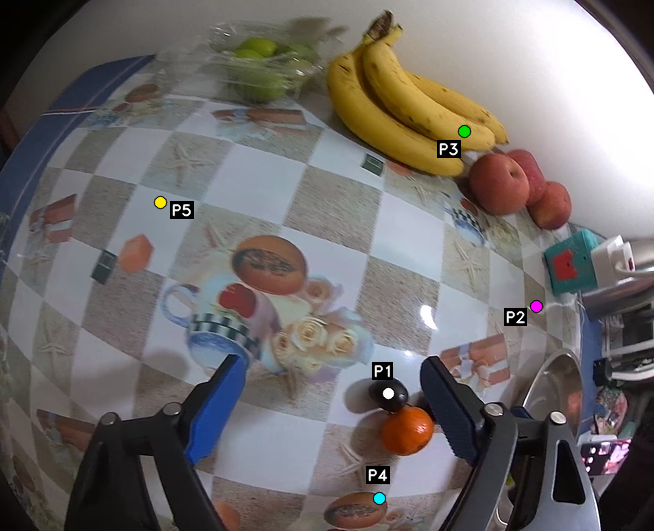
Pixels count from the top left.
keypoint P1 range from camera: 0.14 metres
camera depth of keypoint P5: 0.15 metres
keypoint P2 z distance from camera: 0.23 metres
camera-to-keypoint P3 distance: 0.18 metres
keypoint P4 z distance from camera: 0.14 metres
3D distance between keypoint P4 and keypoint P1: 0.10 metres
